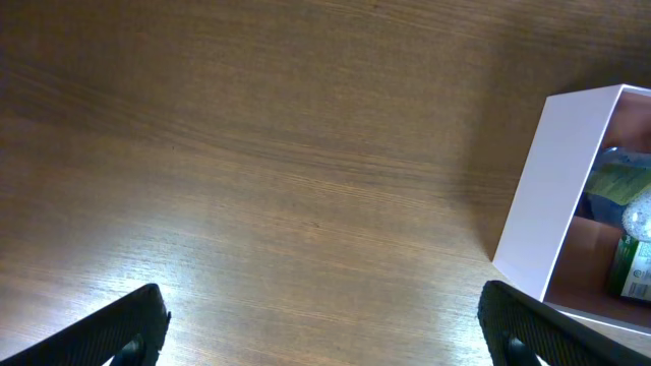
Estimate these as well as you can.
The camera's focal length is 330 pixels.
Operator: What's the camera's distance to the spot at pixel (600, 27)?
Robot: 32.7 centimetres
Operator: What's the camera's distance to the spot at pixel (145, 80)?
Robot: 37.0 centimetres
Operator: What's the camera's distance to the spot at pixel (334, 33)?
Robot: 34.7 centimetres
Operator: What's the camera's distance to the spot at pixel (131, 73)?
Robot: 37.0 centimetres
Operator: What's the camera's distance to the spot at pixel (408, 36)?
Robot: 34.2 centimetres
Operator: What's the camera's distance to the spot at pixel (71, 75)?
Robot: 37.6 centimetres
